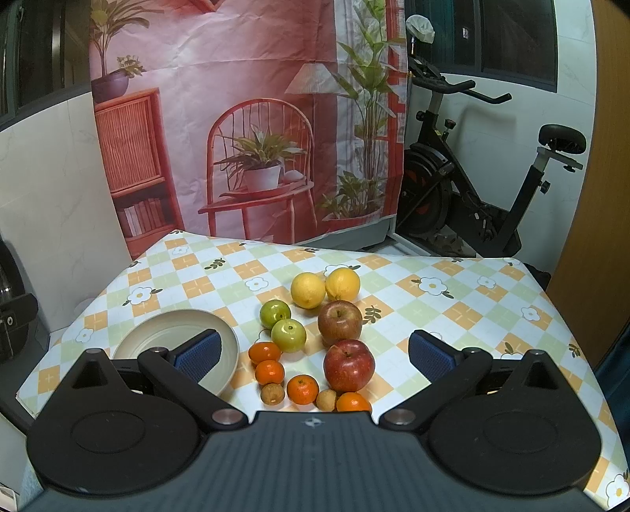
Query: Can you estimate how wide the red apple at column 349, row 361 actually is? (in centimeters) A rough figure will do.
Result: 6 cm.
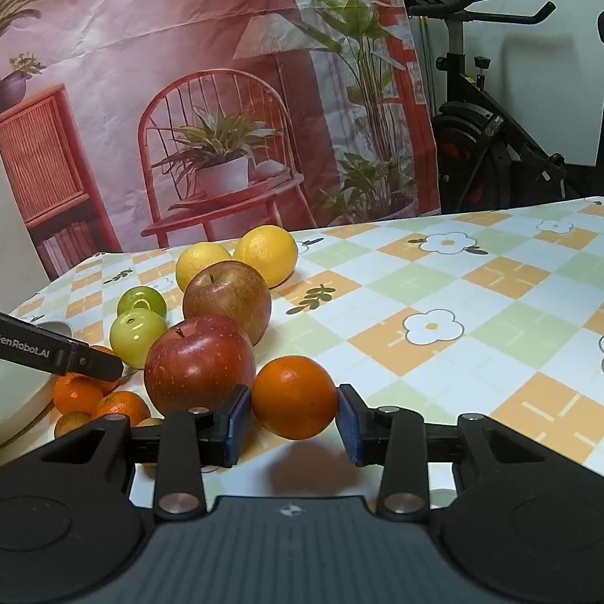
Query: Can you estimate how wide the round orange at column 294, row 399 actually is? (in centimeters) A rough figure will do.
Result: 3 cm.
